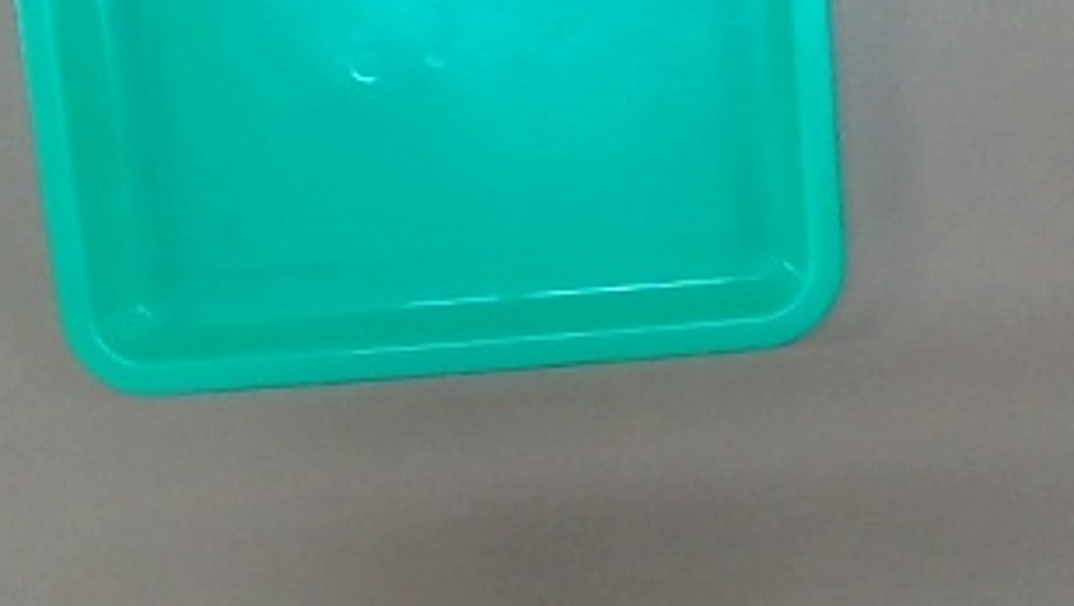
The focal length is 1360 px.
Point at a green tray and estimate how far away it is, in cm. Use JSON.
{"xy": [428, 26], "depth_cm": 58.3}
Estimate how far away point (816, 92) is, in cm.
56.1
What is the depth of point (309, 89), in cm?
58.7
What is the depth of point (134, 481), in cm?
61.2
